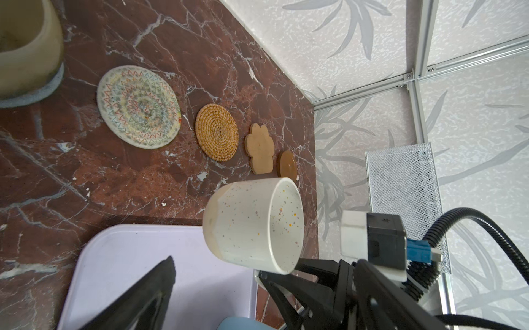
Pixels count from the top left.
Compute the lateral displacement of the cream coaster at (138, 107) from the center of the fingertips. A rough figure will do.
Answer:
left by 167mm
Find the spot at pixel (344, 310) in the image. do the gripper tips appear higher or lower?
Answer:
higher
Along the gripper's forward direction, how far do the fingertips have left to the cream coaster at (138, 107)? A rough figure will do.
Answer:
199mm
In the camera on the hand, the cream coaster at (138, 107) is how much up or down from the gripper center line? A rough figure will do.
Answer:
up by 39mm
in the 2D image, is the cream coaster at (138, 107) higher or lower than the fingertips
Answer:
higher
